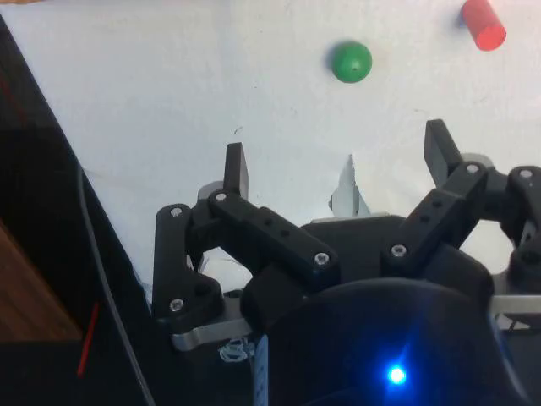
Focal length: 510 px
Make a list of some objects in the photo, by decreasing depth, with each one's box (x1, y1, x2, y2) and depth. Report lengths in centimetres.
- green ball: [332, 41, 372, 83]; 54.9 cm
- red cylinder: [462, 0, 506, 51]; 49.9 cm

